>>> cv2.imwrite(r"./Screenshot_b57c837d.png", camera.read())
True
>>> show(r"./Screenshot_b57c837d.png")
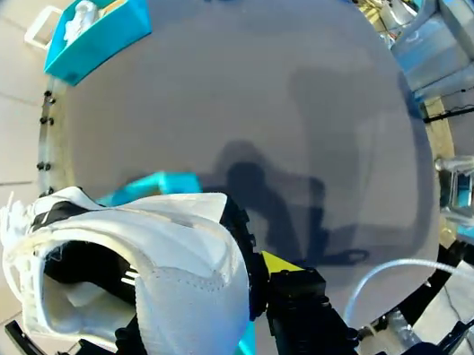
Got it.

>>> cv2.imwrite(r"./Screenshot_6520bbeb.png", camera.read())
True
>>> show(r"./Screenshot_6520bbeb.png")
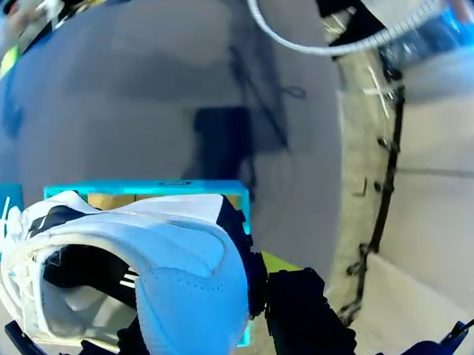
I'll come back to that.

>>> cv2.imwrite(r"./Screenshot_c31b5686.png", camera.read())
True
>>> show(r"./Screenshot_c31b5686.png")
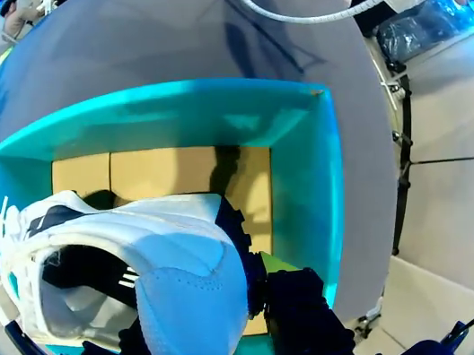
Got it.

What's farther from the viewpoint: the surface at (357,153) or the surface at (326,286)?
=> That would be the surface at (357,153).
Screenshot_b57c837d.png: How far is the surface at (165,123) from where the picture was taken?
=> 0.359m, roughly.
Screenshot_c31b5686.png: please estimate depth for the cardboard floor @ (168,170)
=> 0.222m or so.
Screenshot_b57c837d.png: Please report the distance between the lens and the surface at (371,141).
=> I'd estimate 0.341m.
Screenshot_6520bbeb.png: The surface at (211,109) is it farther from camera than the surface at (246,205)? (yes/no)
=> yes
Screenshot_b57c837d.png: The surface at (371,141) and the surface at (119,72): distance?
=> Just about 0.626m.
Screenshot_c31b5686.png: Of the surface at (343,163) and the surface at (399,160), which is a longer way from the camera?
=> The surface at (399,160), it's more distant.
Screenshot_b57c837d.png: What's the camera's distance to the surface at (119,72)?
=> Its depth is about 0.363m.
